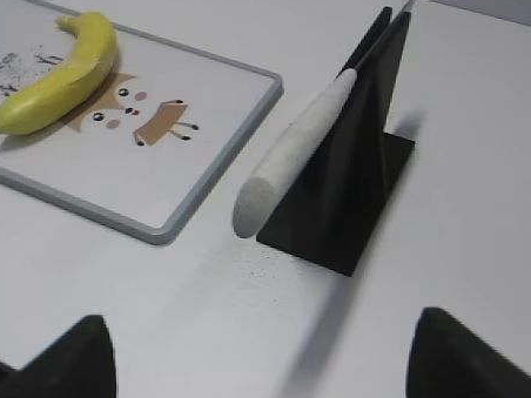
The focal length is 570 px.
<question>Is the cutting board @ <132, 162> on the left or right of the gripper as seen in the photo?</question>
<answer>Left</answer>
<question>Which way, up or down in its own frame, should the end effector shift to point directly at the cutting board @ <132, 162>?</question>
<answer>Down</answer>
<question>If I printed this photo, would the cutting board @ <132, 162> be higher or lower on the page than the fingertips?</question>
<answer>Higher</answer>
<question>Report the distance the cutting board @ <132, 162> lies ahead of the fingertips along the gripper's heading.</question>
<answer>35.0 cm</answer>
